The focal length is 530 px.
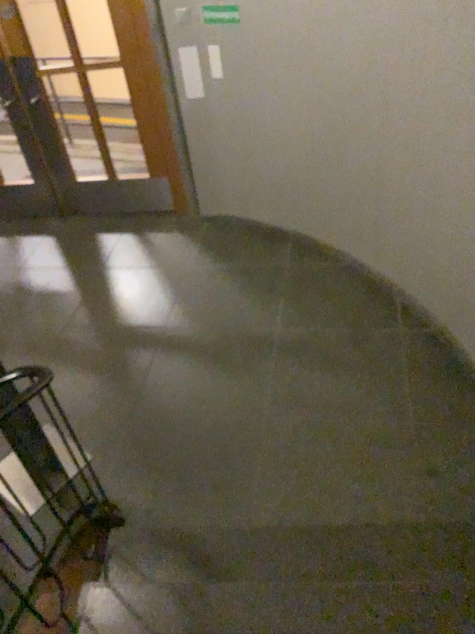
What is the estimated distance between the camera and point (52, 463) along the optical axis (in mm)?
2332

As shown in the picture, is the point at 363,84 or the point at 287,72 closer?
the point at 363,84

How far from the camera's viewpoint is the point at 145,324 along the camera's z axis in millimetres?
3441

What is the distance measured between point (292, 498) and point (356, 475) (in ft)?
1.02

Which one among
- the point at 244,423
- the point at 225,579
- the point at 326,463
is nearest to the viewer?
the point at 225,579

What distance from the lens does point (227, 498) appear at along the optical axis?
7.97 ft

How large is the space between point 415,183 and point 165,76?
77.2 inches

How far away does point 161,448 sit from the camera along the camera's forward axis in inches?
106

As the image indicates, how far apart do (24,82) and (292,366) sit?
3068 mm

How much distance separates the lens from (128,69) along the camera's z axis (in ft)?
12.7

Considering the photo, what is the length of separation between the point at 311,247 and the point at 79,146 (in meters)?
2.10

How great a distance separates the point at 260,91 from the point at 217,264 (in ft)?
3.92

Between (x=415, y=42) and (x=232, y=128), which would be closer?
(x=415, y=42)

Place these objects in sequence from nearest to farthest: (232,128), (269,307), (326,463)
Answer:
(326,463) < (269,307) < (232,128)

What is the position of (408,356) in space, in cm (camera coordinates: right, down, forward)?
(94, 25, 293)

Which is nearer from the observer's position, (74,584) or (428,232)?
(74,584)

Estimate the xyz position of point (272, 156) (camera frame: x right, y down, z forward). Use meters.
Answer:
(0.25, -1.07, 3.72)

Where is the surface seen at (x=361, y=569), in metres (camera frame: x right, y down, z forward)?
(0.45, 0.93, 1.91)

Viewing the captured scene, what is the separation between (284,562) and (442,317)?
163 centimetres

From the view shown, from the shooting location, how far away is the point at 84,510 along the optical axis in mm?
2240

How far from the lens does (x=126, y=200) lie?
15.1 feet

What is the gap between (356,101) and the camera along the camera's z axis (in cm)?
296

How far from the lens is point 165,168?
430 cm
